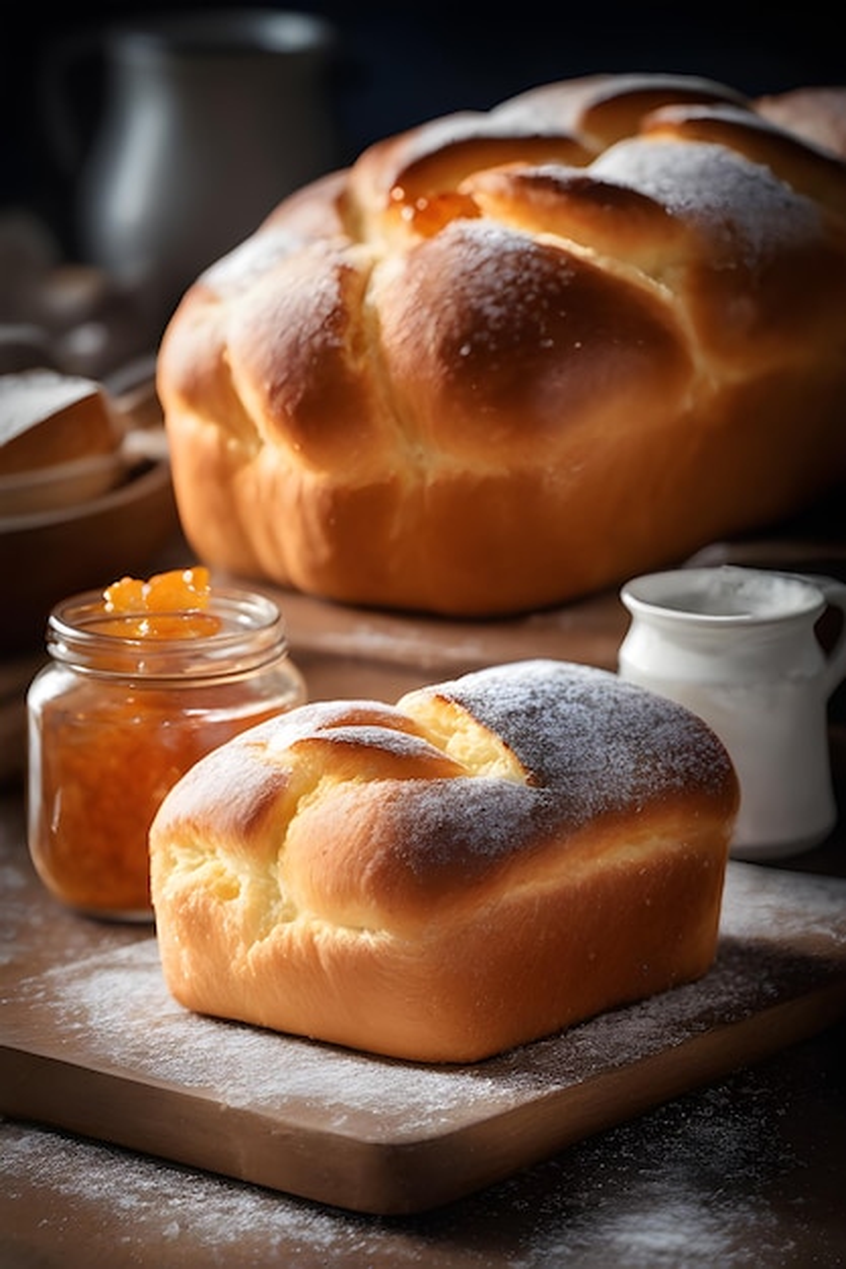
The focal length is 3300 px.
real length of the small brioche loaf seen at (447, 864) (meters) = 0.142
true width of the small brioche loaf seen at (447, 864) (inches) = 3.6
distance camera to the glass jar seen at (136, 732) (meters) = 0.884
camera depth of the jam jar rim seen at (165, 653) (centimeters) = 88.1
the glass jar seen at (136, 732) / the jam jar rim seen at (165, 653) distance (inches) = 0.9
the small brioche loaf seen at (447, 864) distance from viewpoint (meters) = 0.773
